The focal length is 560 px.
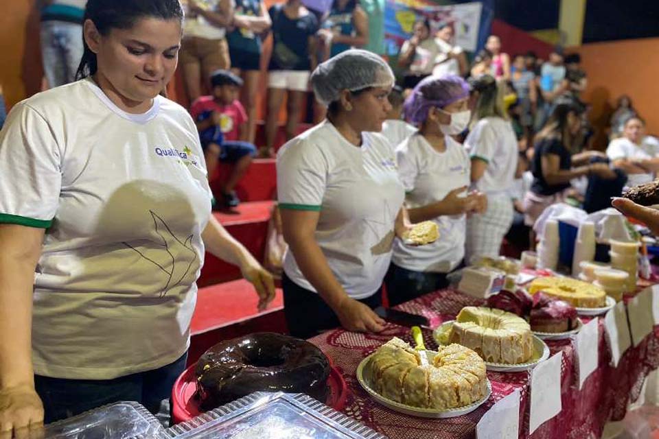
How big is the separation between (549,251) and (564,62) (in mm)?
9657

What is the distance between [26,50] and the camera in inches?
159

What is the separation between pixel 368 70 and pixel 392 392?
1.16 metres

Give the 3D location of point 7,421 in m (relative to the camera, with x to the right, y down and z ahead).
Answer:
(-0.54, 0.34, 0.93)

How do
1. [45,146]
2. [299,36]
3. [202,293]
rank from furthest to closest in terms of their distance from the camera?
1. [299,36]
2. [202,293]
3. [45,146]

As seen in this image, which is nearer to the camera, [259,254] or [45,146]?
[45,146]

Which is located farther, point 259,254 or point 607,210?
point 259,254

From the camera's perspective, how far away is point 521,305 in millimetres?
1797

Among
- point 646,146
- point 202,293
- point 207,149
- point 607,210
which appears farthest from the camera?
point 646,146

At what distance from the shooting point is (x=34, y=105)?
114 cm

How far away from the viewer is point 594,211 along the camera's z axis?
3324mm

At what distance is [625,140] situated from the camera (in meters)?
6.52

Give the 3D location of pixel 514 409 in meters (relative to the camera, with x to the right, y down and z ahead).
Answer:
(0.43, 0.44, 1.28)

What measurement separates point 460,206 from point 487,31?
27.2 feet

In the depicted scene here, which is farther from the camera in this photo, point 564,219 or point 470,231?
point 470,231

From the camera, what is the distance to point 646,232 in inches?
123

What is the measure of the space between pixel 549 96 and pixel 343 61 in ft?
28.0

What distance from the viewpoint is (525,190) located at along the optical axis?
237 inches

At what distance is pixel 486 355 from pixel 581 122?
362 centimetres

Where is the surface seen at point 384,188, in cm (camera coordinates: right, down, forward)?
(20, -11, 204)

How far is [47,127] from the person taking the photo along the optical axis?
1.13 meters

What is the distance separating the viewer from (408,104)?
9.74ft

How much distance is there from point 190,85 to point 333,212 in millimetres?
3347
